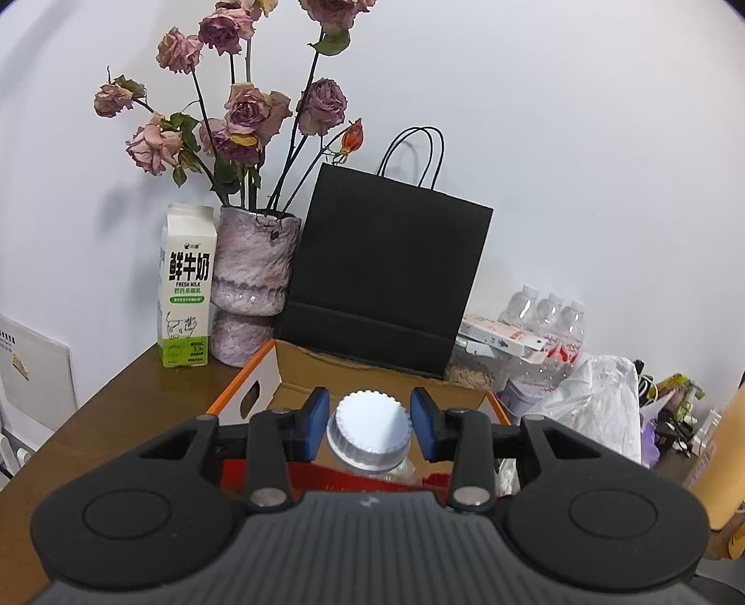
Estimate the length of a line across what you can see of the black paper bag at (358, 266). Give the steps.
Physical span ≈ 25.2 cm
Edge pixels: (296, 249), (469, 297)
Span in pixels = sqrt((469 - 296)^2 + (297 - 249)^2) = 180 px
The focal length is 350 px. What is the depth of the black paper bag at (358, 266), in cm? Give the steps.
Depth = focal length * physical span / span in pixels = 350 * 25.2 / 180 = 49.0 cm
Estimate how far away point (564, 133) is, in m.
0.523
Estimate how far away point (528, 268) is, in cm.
59.7
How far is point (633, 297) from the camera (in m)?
0.619
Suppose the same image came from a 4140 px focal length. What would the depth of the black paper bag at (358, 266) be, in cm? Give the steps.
Depth = focal length * physical span / span in pixels = 4140 * 25.2 / 180 = 579.6 cm
